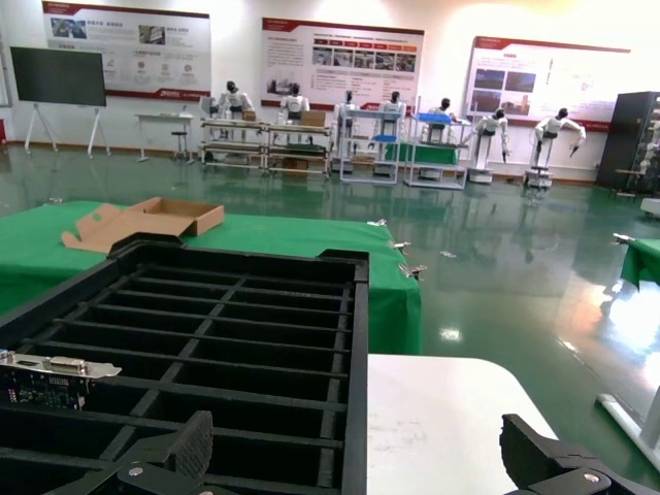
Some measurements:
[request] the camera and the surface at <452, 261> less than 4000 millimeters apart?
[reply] yes
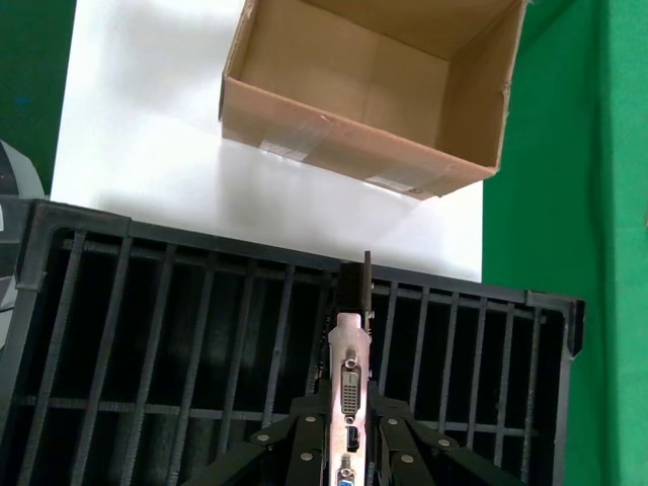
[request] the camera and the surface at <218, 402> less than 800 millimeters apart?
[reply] yes
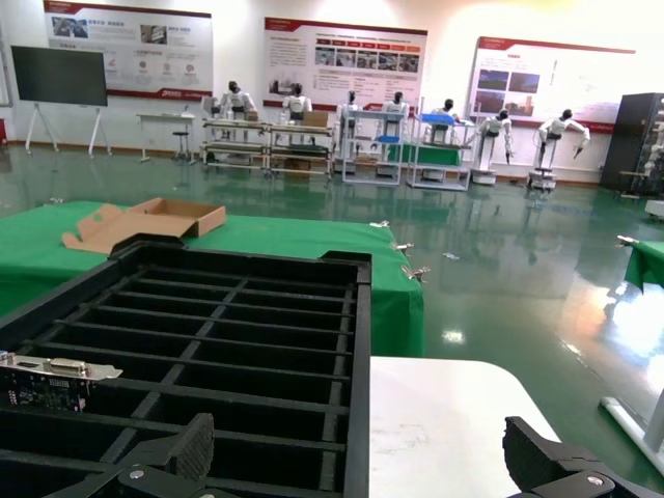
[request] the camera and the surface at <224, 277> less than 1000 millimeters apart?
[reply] yes
